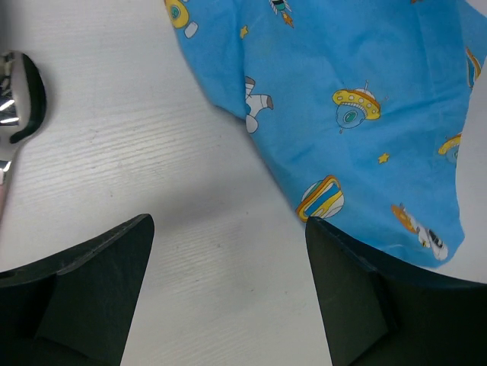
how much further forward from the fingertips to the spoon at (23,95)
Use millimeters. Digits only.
98
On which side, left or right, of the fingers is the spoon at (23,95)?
left
